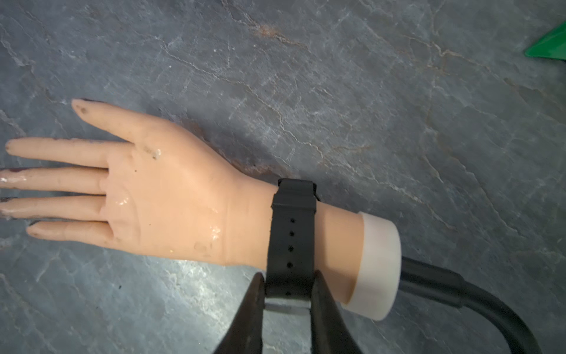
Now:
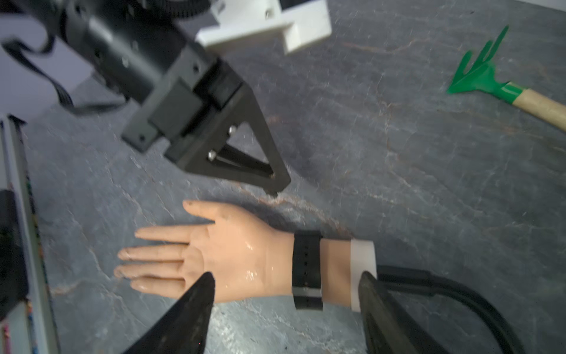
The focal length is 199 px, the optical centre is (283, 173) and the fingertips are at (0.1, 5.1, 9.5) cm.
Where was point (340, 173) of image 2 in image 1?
[355, 146]
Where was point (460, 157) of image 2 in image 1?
[513, 155]
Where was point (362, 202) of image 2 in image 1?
[377, 193]
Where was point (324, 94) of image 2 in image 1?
[354, 8]
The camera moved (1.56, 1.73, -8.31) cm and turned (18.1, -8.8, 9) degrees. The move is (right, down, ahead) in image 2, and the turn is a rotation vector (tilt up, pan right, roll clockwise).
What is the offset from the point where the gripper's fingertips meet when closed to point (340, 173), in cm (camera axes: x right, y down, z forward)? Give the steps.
Same point in image 1: (355, 146)
Lens distortion: small
With the camera's turn undone = (355, 146) rotated by (-18.1, 8.8, -9) degrees = (391, 195)
Disparity in x = 391 - 340 = 51 px
Pixels from centre = 391 - 283 = 108 px
Depth = (focal length · move right - pixels from centre · move ahead) / disparity = (199 · 1.56 - 108 · (-8.31)) / 51 = (310.44 - (-897.48)) / 51 = 1207.92 / 51 = 23.7 cm
Right of the camera = (x - centre x) · depth / focal length = (340 - 283) · 23.7 / 199 = 6.8 cm
Down from the camera = (y - centre y) · depth / focal length = (173 - 173) · 23.7 / 199 = 0.0 cm
From the fingertips = (right, down, depth) - fingertips = (6.8, 0.0, 23.7) - (0.1, 5.1, 9.5) = (6.7, -5.1, 14.2) cm
Between the fingers? no
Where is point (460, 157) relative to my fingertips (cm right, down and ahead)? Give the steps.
Same point in image 1: (513, 155)
Lens distortion: small
With the camera's turn undone = (513, 155) rotated by (-18.1, 8.8, -9) degrees = (595, 175)
Disparity in x = 595 - 460 = 135 px
Pixels from centre = 595 - 283 = 312 px
Depth = (focal length · move right - pixels from centre · move ahead) / disparity = (199 · 1.56 - 312 · (-8.31)) / 135 = (310.44 - (-2592.72)) / 135 = 2903.16 / 135 = 21.5 cm
Right of the camera ≈ 19.3 cm
Down from the camera ≈ -1.5 cm
From the fingertips = (right, down, depth) - fingertips = (19.3, -1.5, 21.5) - (0.1, 5.1, 9.5) = (19.2, -6.6, 12.0) cm
Between the fingers? no
